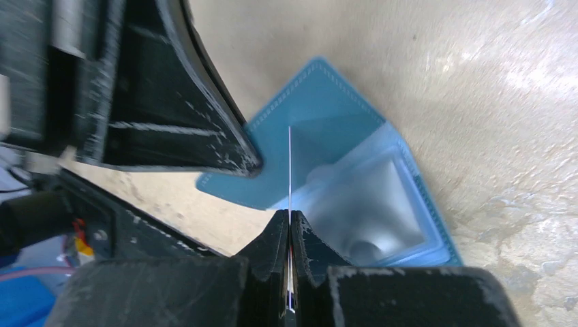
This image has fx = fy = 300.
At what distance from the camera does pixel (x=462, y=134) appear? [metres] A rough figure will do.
Pixel (x=462, y=134) sits about 0.16 metres away.
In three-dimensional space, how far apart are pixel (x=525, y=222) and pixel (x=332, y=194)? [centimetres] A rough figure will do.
Roughly 10 centimetres.
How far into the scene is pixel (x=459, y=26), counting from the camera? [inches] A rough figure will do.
It's about 6 inches away.
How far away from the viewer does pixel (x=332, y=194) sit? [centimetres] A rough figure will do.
Roughly 19 centimetres.
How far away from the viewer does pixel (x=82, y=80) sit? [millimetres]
It's 103 millimetres away.
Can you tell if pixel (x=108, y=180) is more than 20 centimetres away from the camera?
Yes.
